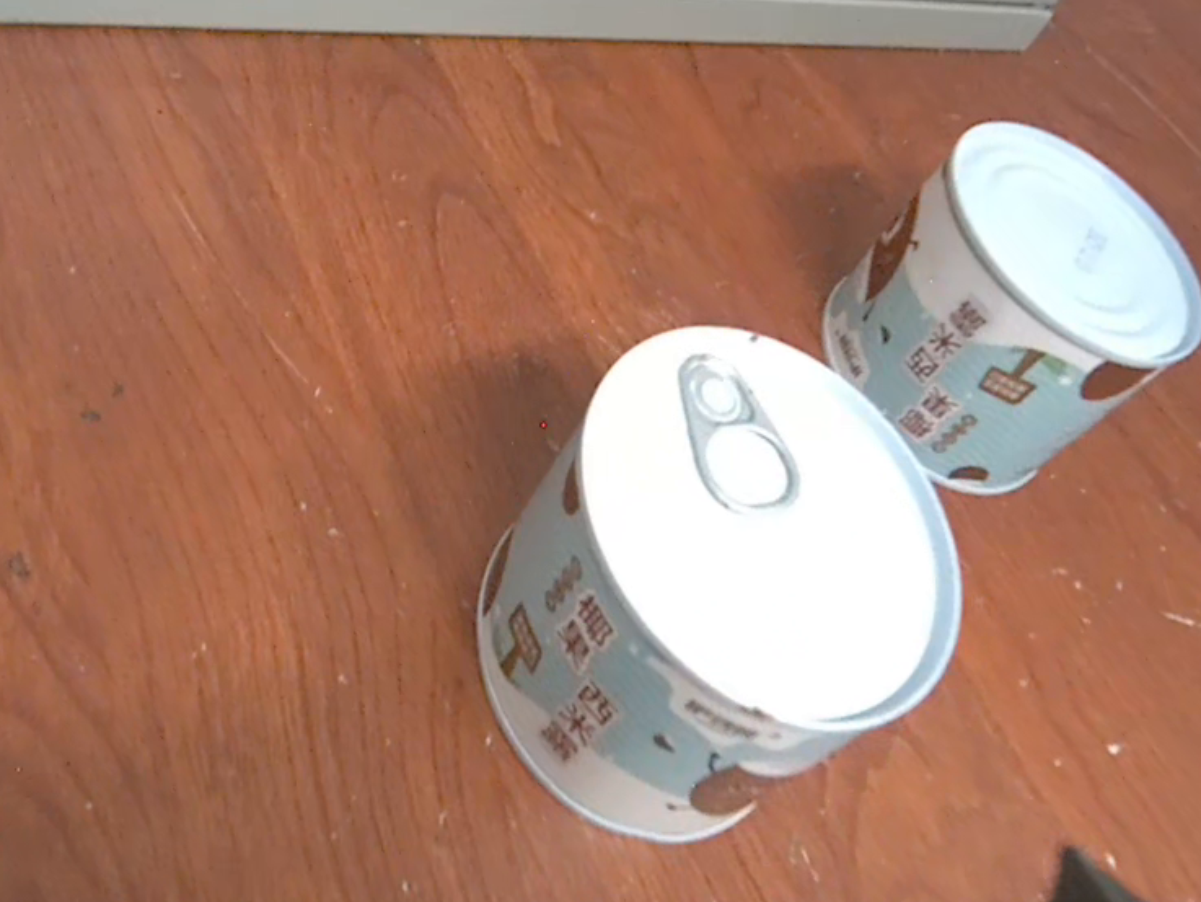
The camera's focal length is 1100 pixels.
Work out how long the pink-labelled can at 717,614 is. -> 95 mm
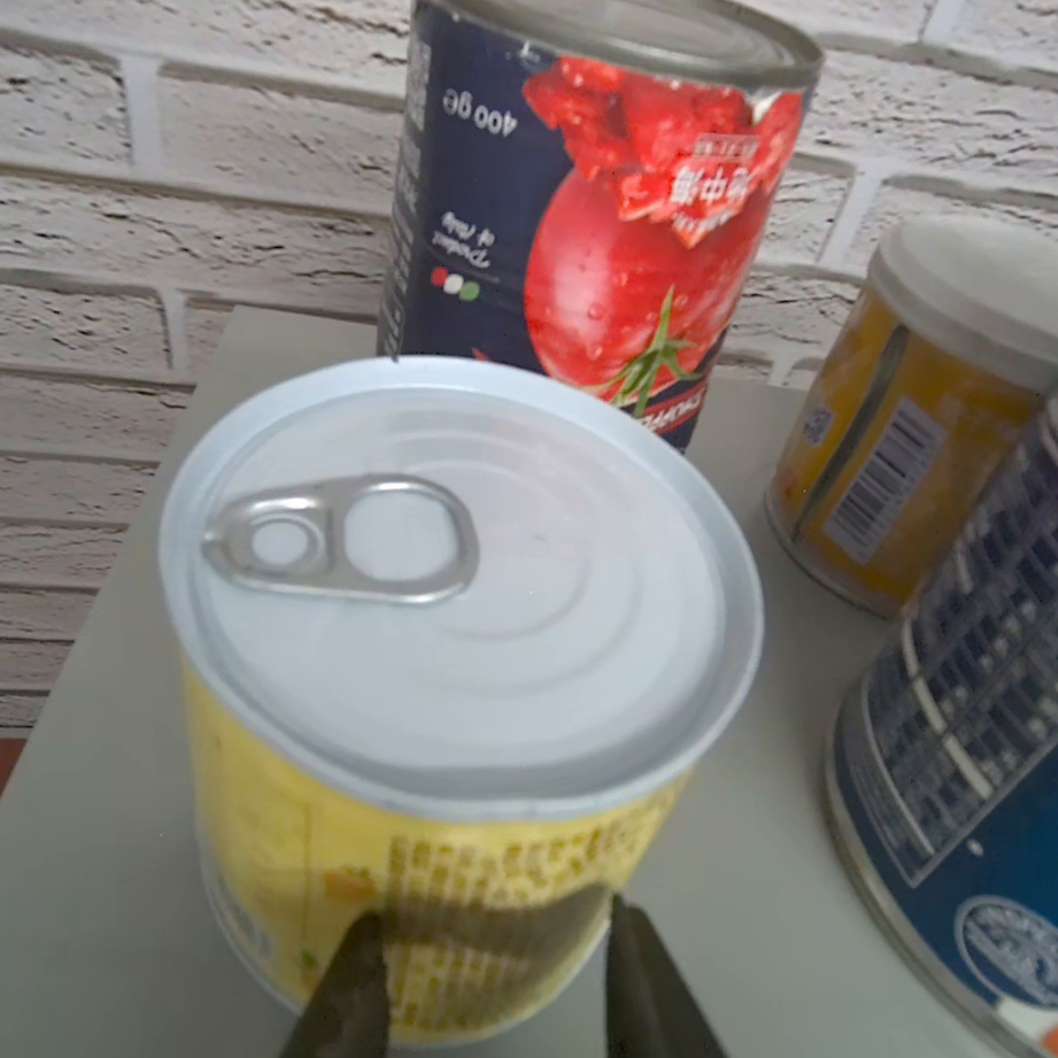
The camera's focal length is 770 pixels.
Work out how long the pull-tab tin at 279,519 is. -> 31 mm
